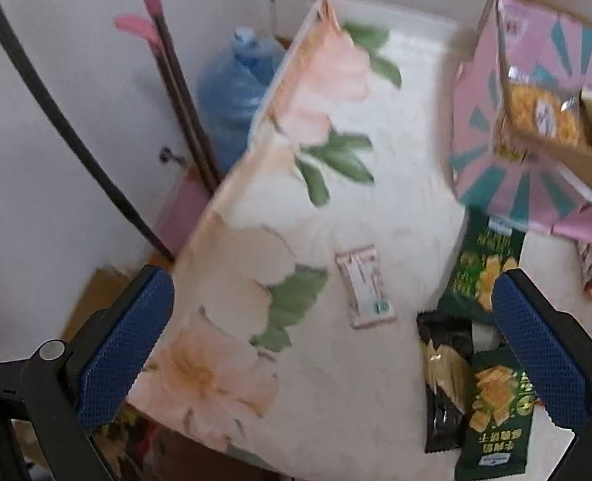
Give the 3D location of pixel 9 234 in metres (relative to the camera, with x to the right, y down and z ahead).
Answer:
(-0.512, 0.022, 0.548)

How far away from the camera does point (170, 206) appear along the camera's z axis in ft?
3.59

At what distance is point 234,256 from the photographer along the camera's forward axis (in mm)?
272

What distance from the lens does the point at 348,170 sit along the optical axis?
0.30 meters

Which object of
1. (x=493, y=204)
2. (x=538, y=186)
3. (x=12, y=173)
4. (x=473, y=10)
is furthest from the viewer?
(x=473, y=10)

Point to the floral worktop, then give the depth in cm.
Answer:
[397, 130], 31.0 cm

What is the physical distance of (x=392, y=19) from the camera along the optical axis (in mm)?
330

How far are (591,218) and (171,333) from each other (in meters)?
0.32

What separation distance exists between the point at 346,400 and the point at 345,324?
0.05 metres

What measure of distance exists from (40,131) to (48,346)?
0.65 m

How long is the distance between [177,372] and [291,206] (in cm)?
14.6

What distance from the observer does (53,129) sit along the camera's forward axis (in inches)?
22.72

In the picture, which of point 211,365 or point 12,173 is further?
point 12,173

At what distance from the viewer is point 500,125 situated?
0.657 ft

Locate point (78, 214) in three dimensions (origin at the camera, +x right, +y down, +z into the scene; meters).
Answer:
(-0.465, -0.033, 0.728)

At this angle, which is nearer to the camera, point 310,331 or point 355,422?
point 355,422

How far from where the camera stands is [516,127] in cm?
18.6

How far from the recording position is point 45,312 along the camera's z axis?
69.0 centimetres
